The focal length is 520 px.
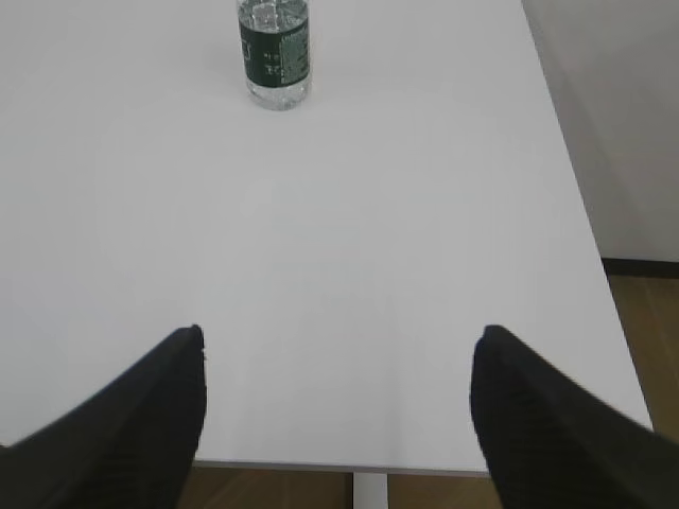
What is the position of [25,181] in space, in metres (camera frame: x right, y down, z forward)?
(-0.262, -0.045, 0.436)

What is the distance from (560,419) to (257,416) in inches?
10.97

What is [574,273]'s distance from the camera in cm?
41.2

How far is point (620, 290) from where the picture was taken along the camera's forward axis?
4.184ft

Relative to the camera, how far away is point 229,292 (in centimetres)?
38.7

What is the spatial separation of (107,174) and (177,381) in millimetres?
386

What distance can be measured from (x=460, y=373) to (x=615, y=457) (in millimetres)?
292

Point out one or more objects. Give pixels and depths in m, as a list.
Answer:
- bottle (274, 54): 0.454 m
- wooden floor (642, 319): 1.233 m

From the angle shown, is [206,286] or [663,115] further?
[663,115]

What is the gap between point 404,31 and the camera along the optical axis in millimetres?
583

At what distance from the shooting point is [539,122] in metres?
0.510

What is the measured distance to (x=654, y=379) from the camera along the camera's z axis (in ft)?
3.774

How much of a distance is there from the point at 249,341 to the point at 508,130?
0.316 m

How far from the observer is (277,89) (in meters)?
0.484

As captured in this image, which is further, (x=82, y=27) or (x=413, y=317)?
(x=82, y=27)

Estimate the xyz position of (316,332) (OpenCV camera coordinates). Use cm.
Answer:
(-1.8, 6.9, 37.2)

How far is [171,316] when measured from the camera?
1.224 ft

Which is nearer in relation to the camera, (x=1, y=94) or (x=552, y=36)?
(x=1, y=94)
